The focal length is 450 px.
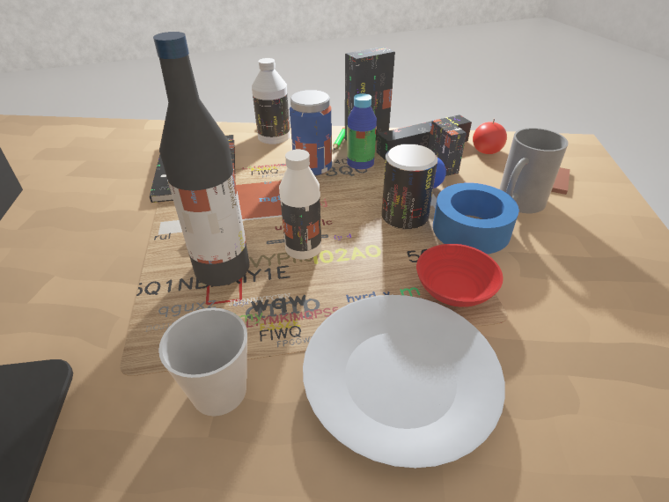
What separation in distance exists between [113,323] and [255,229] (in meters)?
0.239

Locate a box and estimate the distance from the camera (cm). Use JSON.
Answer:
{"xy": [447, 143], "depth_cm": 76.8}

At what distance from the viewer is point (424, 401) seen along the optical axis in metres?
0.458

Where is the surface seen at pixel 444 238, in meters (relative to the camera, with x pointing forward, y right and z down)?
(0.651, 0.160, -0.019)

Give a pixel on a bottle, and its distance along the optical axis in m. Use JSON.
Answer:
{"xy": [270, 104], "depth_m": 0.849}

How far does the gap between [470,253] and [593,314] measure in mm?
164

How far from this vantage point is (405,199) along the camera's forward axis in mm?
642

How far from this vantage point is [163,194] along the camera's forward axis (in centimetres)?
73.9

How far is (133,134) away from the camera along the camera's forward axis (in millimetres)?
941

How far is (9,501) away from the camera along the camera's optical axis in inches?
15.09

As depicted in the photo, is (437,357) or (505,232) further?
(505,232)

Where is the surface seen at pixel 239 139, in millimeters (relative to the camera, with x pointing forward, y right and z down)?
(919, -196, -231)

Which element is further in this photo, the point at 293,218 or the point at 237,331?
the point at 293,218

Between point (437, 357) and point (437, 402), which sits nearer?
point (437, 402)

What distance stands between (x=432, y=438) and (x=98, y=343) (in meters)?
0.390

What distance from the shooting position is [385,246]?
65.3 centimetres

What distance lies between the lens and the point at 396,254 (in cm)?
63.8

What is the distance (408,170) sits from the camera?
0.611 meters

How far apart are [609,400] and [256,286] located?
0.423 m
